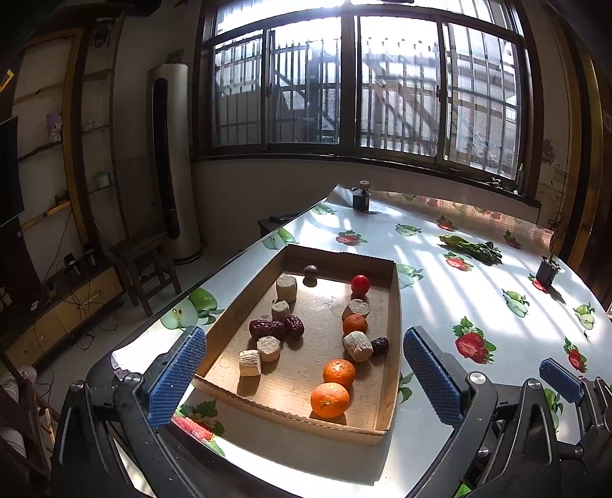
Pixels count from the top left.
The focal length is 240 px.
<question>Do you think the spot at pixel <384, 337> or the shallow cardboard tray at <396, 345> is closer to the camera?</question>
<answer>the shallow cardboard tray at <396, 345></answer>
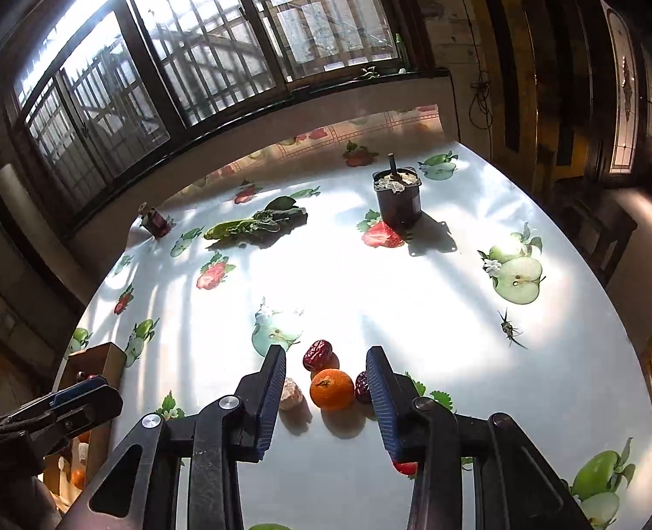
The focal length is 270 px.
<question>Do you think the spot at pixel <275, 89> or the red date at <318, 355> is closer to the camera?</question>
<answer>the red date at <318, 355></answer>
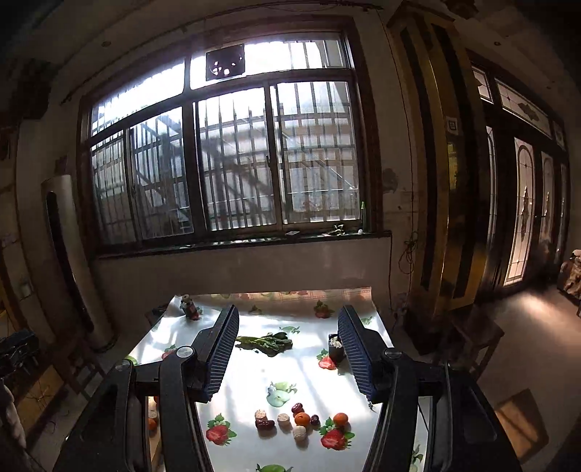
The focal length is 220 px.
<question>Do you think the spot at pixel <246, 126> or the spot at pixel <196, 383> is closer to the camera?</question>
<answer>the spot at pixel <196, 383></answer>
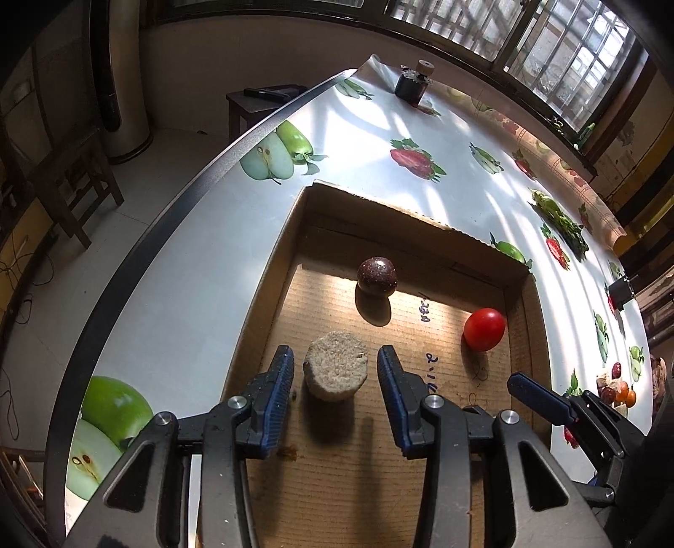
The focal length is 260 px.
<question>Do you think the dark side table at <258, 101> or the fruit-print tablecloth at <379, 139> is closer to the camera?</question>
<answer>the fruit-print tablecloth</answer>
